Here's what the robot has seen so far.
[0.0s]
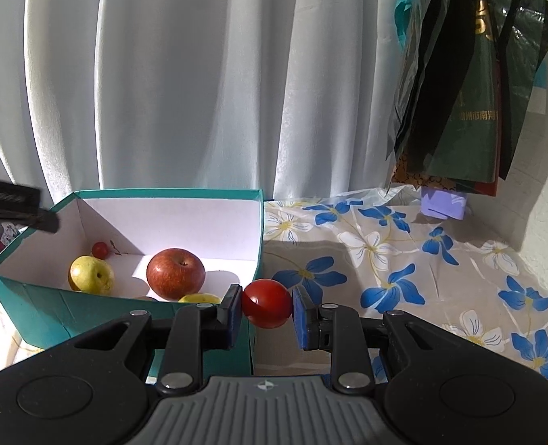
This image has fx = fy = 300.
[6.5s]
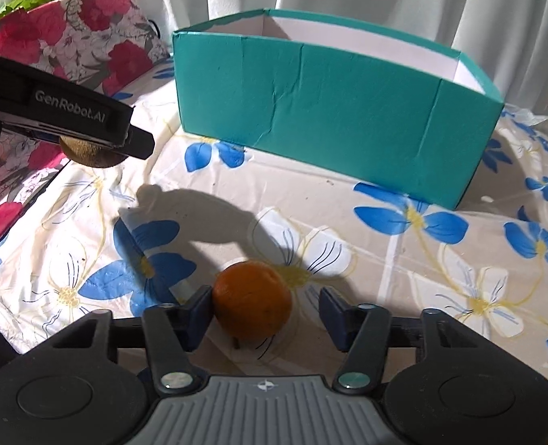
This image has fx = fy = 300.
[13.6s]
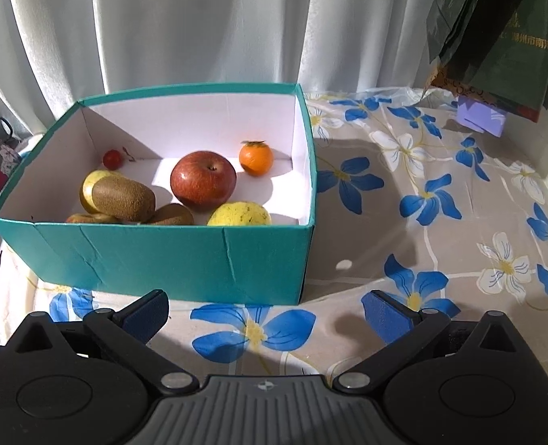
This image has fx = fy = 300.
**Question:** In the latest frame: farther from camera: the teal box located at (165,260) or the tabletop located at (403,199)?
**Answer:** the tabletop

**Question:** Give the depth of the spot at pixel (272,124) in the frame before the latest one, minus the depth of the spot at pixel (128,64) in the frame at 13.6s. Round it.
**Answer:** -15 centimetres

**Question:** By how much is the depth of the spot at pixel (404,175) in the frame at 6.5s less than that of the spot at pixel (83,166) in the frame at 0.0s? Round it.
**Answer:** 25 centimetres

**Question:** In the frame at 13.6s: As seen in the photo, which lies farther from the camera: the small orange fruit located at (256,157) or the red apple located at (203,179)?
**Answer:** the small orange fruit

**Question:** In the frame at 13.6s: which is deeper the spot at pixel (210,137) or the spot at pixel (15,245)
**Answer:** the spot at pixel (210,137)

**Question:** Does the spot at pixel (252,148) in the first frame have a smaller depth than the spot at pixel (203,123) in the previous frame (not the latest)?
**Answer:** no

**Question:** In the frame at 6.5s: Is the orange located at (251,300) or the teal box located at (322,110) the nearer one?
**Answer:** the orange

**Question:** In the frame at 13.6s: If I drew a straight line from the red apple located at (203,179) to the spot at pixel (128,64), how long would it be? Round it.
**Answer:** 30 centimetres

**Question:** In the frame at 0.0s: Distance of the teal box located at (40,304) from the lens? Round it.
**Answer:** 21 centimetres

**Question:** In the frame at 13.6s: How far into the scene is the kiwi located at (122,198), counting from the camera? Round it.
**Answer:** 25 centimetres

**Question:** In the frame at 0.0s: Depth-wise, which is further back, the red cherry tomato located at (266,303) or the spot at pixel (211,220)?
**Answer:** the spot at pixel (211,220)

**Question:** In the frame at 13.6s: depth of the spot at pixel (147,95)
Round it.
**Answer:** 32 centimetres

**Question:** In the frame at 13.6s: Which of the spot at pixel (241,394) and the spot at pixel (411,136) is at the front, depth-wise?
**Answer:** the spot at pixel (241,394)

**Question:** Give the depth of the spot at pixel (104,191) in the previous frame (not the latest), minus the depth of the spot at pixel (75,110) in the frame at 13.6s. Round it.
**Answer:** -7 centimetres

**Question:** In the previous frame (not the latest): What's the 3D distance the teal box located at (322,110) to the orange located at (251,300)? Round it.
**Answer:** 17 centimetres

